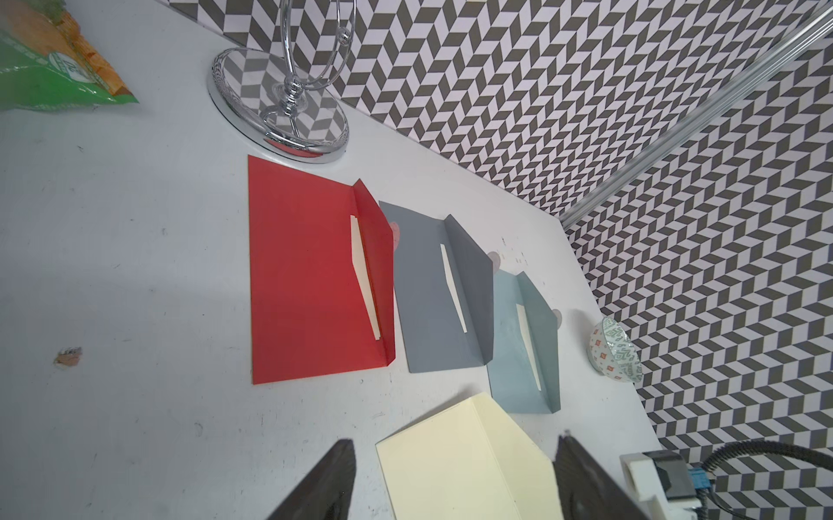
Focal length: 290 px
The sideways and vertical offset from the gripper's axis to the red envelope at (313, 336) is 11.8 cm left and 7.7 cm down.
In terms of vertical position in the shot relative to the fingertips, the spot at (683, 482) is further down.
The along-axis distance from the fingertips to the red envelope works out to 15.3 cm.
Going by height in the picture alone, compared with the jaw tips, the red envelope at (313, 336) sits higher.
